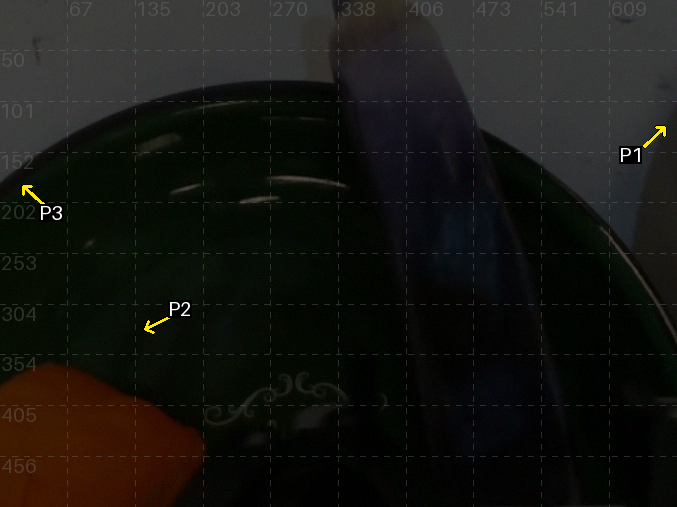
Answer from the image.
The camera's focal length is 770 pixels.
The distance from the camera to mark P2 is 9.2 inches.
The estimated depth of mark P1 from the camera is 9.6 inches.
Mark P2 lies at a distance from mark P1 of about 6.8 inches.
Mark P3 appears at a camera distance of 8.3 inches.
